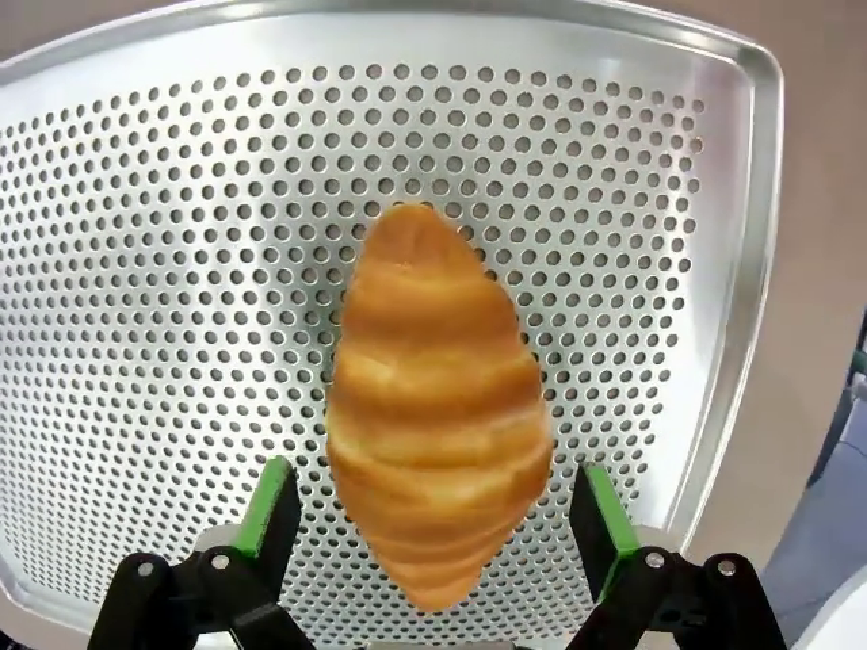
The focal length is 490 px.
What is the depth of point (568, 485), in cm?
18.6
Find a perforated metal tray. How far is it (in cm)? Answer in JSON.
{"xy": [163, 203], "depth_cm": 14.0}
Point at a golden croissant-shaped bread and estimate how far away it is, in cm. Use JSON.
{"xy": [435, 405], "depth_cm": 12.3}
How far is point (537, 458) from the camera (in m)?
0.134
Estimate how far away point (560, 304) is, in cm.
15.8
